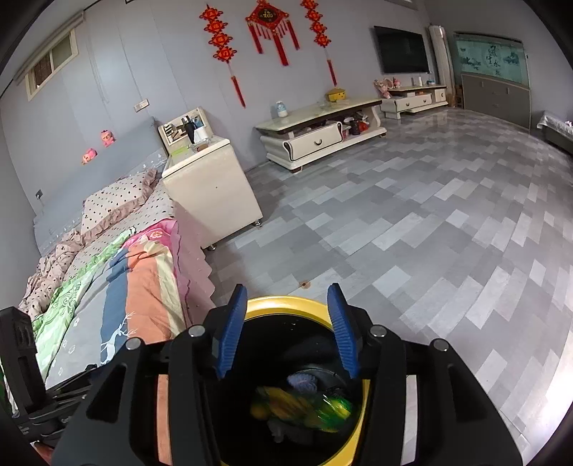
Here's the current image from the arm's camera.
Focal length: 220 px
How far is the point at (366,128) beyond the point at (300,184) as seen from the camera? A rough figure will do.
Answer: 0.4m
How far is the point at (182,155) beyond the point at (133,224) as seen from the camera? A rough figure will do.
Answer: 0.3m
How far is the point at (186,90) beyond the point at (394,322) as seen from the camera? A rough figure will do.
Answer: 1.0m
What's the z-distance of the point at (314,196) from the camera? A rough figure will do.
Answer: 1.6m
